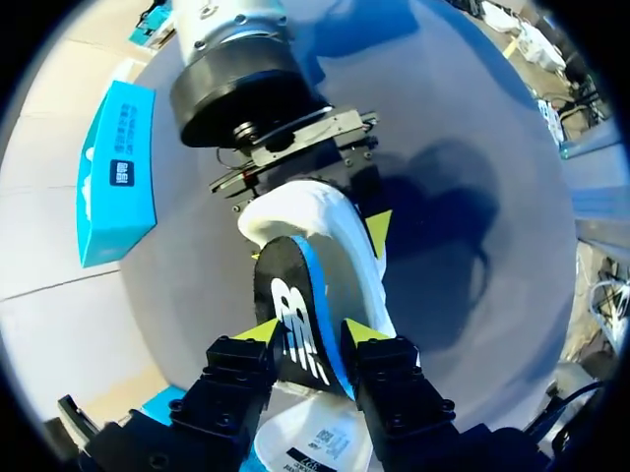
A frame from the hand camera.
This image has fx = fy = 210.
Which is nearer in depth, pixel (x=157, y=157) or pixel (x=395, y=297)?
Pixel (x=395, y=297)
How far does the camera sit from pixel (x=198, y=94), in mm?
57 millimetres
I'd like to know the distance between pixel (x=461, y=260) and pixel (x=157, y=157). Use mm.
500 millimetres
quick q: pixel (x=167, y=323) under 100 millimetres from the cam? True or false?
False
